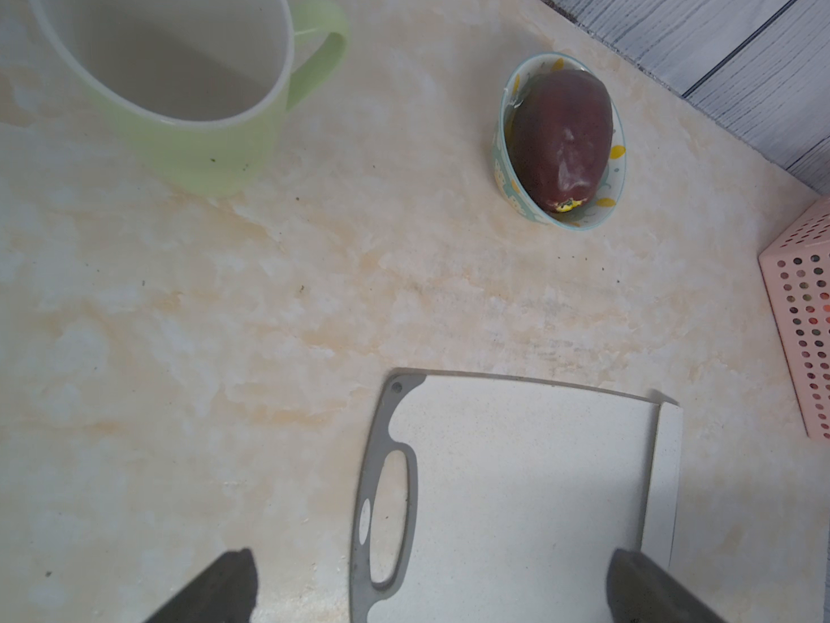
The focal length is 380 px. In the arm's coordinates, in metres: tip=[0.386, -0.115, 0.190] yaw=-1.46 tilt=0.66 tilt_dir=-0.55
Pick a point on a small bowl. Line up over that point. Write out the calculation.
Small bowl: at (502, 163)
Where the gripper would land: (304, 431)
Gap right in the image ≈ 0.125 m
Gap up in the image ≈ 0.171 m
Image right, in the arm's axes = (cos(yaw), sin(yaw)) = (cos(-1.46), sin(-1.46)) = (0.111, -0.994)
Image up, in the arm's axes = (-sin(yaw), cos(yaw)) = (0.994, 0.111)
Move = gap right × image right + gap up × image up = 0.125 × (0.111, -0.994) + 0.171 × (0.994, 0.111) = (0.184, -0.105) m
Target = tip + move = (0.386, -0.115) + (0.184, -0.105) = (0.570, -0.220) m
Distance to move = √(0.184² + (-0.105)²) = 0.212 m
Lined up before moving (within 0.02 m)? 0.212 ≥ 0.02, so no
